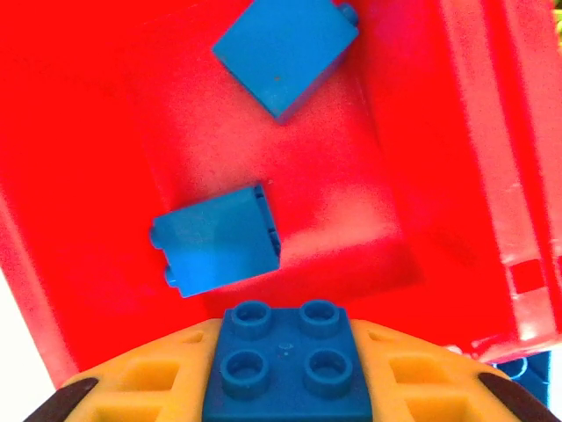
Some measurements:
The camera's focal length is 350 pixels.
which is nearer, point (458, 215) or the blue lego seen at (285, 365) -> blue lego seen at (285, 365)
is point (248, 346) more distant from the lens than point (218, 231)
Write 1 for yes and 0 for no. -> 0
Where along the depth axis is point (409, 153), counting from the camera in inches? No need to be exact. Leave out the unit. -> 5
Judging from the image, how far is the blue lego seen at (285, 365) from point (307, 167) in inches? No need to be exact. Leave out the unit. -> 4
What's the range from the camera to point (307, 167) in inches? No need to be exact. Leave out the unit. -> 6
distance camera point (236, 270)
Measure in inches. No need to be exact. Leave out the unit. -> 5
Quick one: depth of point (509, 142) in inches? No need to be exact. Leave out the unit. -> 3
